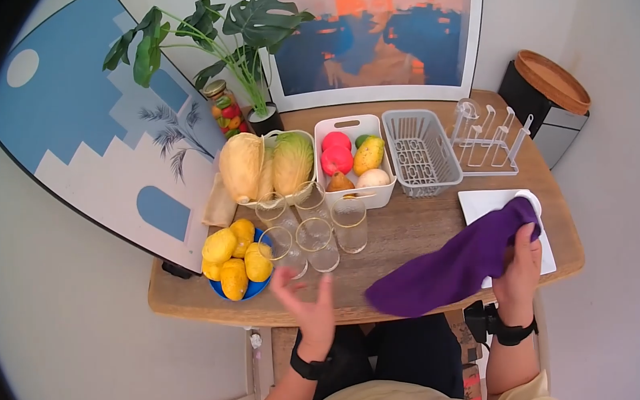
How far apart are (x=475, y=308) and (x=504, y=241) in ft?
0.377

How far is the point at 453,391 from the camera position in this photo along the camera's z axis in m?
0.362

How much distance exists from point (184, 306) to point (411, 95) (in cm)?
96.1

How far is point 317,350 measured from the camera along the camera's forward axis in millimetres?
320

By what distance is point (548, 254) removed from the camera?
0.394 meters

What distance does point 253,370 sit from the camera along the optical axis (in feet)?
3.509

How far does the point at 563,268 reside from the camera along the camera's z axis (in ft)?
1.275

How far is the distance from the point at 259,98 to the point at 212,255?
0.475 meters

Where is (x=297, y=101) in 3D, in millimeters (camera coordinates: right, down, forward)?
(-81, -337, 795)

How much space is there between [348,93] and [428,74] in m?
0.286

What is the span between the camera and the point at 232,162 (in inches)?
20.31

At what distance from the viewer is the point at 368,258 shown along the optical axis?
1.689ft

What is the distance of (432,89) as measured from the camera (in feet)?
2.429

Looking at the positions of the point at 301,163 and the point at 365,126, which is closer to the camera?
the point at 301,163

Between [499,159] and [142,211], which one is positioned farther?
[499,159]

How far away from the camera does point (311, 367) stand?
0.308 m

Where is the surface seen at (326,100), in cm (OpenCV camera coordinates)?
(1.4, -34.2, 79.5)

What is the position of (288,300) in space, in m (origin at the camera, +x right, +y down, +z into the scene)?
(-0.048, 0.141, 0.327)

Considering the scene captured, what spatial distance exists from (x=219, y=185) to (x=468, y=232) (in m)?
0.638

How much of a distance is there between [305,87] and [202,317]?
750 millimetres
